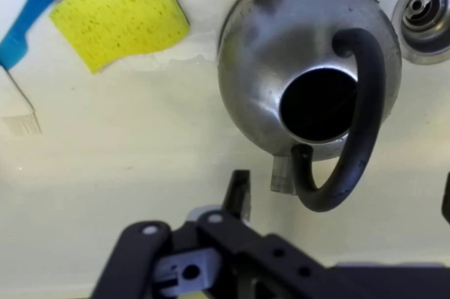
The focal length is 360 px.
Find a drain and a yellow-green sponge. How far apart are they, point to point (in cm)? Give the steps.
Drain: at (440, 14), depth ~ 43.1 cm
Yellow-green sponge: at (121, 21), depth ~ 36.9 cm
Difference in the image plane ~ 35.5 cm
Depth difference = 43.1 - 36.9 = 6.2 cm
Straight-line distance = sqrt(difference in the image plane**2 + depth difference**2) = sqrt(35.5**2 + 6.2**2) = 36.0 cm
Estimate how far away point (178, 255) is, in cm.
11.0
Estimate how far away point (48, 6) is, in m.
0.364
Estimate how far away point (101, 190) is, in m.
0.492
